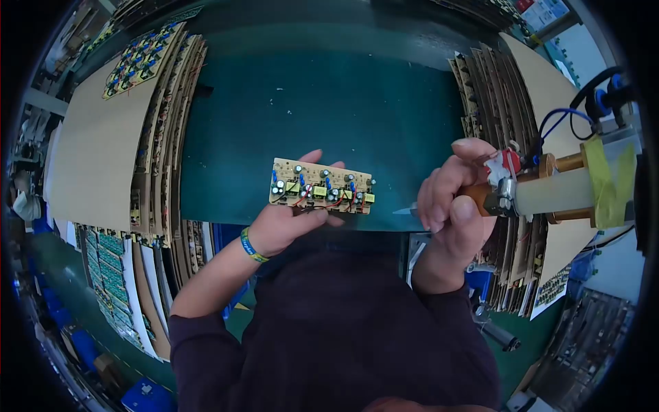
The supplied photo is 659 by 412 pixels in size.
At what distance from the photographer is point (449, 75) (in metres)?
0.346

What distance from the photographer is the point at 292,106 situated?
0.335 metres

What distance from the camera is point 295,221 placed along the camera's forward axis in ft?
0.844

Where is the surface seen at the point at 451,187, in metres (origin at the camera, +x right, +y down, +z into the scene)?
(0.092, -0.012, 0.140)

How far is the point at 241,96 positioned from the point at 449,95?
41.0cm

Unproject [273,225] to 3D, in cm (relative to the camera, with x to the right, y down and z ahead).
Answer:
(-6.9, 2.8, 25.7)

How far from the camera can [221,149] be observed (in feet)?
1.075

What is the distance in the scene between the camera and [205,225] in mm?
730

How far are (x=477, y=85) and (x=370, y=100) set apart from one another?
0.700ft

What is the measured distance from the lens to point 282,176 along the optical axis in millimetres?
262

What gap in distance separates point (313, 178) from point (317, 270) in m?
0.186

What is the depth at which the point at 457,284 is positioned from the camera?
278 millimetres

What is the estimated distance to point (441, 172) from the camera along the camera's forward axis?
147mm

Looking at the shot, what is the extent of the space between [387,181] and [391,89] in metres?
0.175

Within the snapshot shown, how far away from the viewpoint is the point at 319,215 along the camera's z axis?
0.866ft

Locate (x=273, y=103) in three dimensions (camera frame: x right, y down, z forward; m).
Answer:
(-0.098, -0.174, 0.333)
